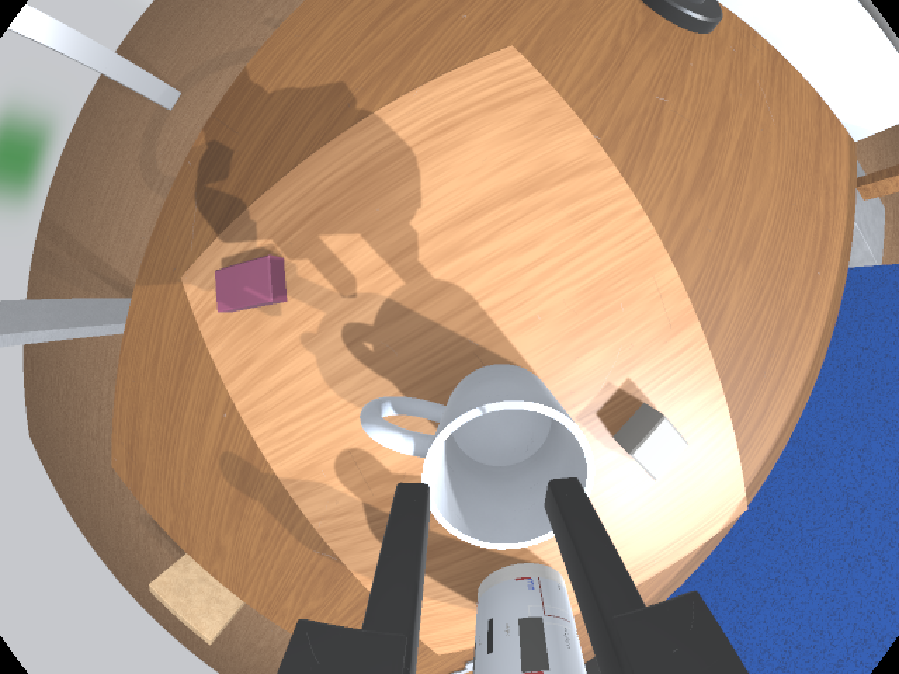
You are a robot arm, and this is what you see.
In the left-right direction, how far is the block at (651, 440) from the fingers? 9.9cm right.
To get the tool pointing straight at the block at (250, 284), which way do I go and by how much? 13.7cm left, then 5.8cm up.
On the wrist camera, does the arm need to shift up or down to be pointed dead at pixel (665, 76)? Up.
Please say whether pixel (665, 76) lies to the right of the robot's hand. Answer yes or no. Yes.
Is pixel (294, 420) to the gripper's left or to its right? Left.
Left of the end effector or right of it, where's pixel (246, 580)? Left.
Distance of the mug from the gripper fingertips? 10.7cm.
